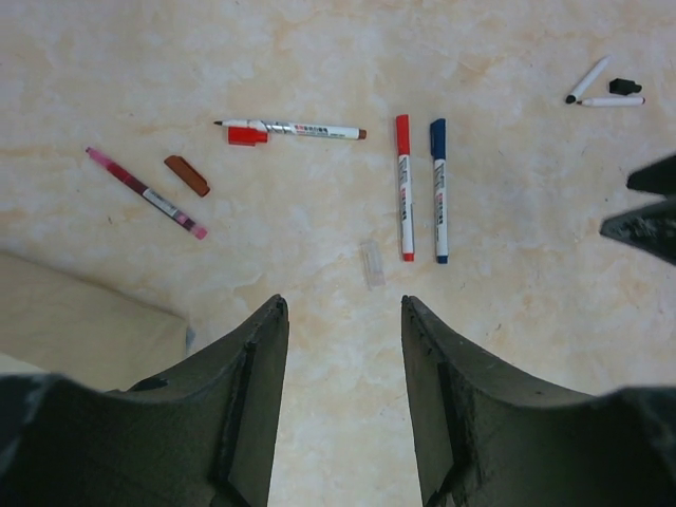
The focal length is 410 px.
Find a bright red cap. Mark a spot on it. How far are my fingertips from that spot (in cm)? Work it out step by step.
Where the fingertips would meet: pixel (346, 307), depth ≈ 14.9 cm
Bright red cap: pixel (245, 136), depth ≈ 35.5 cm
Ahead = object depth − fingertip depth = 35.5 − 14.9 = 20.6 cm
Right of the fingertips ≈ -8.5 cm
Down from the fingertips ≈ -12.0 cm
Total distance = √(ahead² + right² + down²) = √(20.6² + (-8.5)² + (-12.0)²) = 25.3 cm
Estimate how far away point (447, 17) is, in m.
0.425
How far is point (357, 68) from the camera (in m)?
0.396
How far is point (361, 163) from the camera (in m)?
0.386
